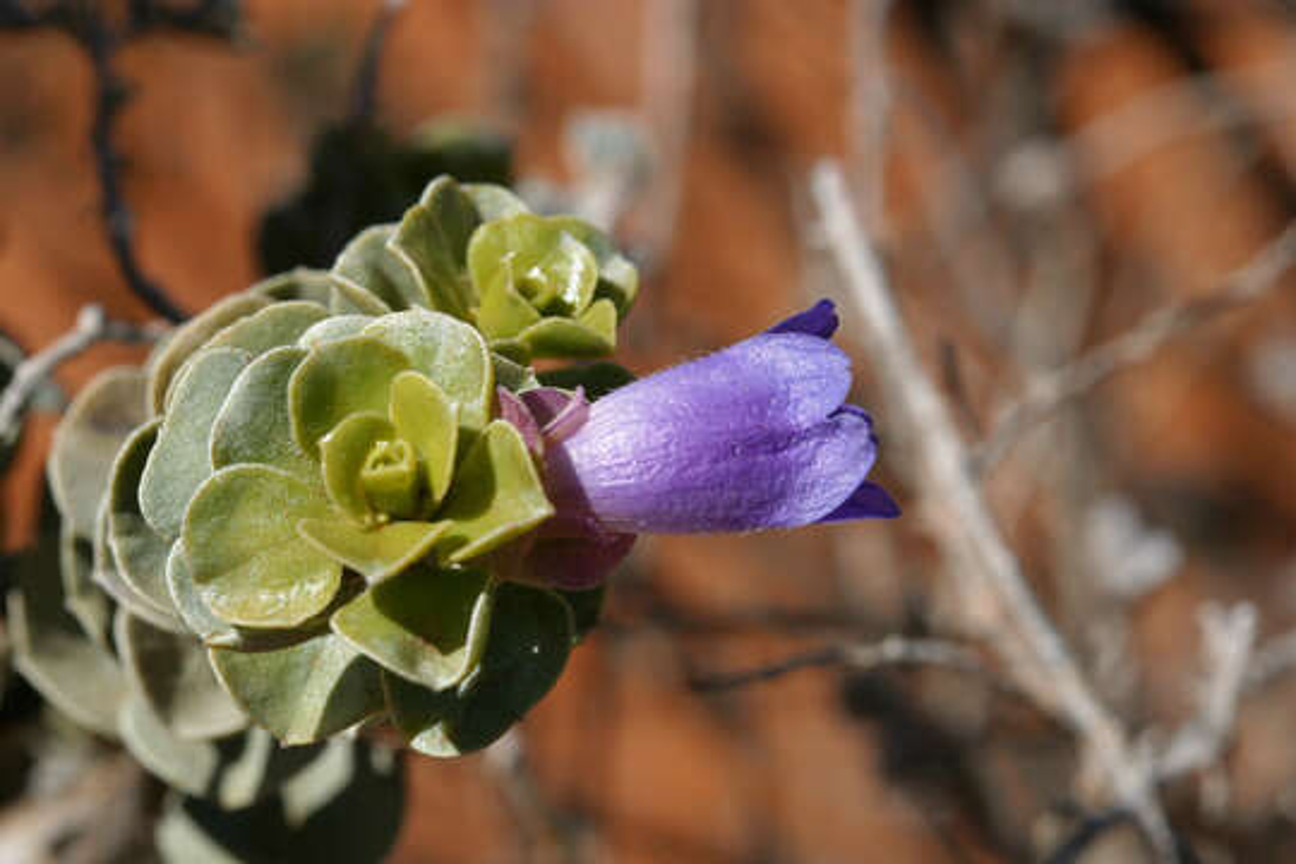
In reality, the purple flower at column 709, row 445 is 1.2 cm wide.
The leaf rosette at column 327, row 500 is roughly 3.6 cm across.
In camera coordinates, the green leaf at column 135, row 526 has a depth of 13.5 cm.
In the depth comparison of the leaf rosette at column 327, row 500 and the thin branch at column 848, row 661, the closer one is the leaf rosette.
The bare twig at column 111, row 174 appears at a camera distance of 17.1 cm.
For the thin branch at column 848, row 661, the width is 0.2 cm.
